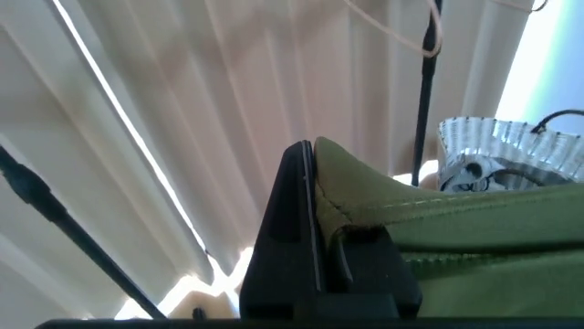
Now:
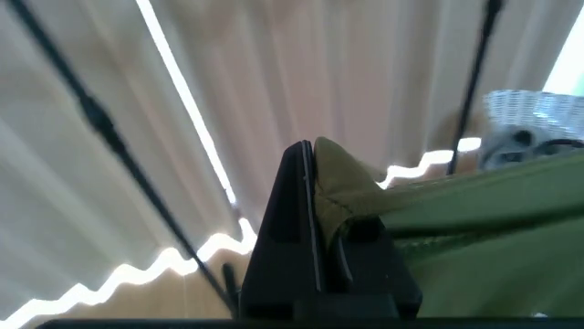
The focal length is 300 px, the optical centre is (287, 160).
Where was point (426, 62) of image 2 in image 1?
[383, 94]
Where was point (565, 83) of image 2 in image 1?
[514, 109]
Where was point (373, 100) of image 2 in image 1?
[335, 132]
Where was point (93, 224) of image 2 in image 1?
[47, 278]
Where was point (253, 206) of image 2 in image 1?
[222, 244]
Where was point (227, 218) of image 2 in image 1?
[195, 260]
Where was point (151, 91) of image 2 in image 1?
[104, 139]
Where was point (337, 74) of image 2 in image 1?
[297, 110]
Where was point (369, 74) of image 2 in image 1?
[328, 108]
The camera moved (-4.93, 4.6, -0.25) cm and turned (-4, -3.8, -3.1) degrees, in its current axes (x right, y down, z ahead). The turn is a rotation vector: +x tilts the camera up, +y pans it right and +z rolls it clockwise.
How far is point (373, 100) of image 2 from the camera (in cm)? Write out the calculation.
Match in image 1: (335, 132)
Lens distortion: small
With the camera's turn undone = (335, 132) rotated by (4, 3.8, 3.1) degrees = (358, 113)
Shift in x = 358 - 373 = -15 px
Pixels from centre = 358 - 287 = 71 px
Depth = (focal length · move right - pixels from centre · move ahead) / shift = (300 · (-4.93) - 71 · (-0.25)) / (-15) = (-1479 - (-17.75)) / (-15) = -1461.25 / (-15) = 97.4 cm
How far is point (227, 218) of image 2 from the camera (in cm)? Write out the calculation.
Match in image 1: (195, 260)
Lens distortion: small
With the camera's turn undone = (195, 260) rotated by (4, 3.8, 3.1) degrees = (213, 231)
Shift in x = 213 - 227 = -14 px
Pixels from centre = 213 - 287 = -74 px
Depth = (focal length · move right - pixels from centre · move ahead) / shift = (300 · (-4.93) - (-74) · (-0.25)) / (-14) = (-1479 - 18.5) / (-14) = -1497.5 / (-14) = 107.0 cm
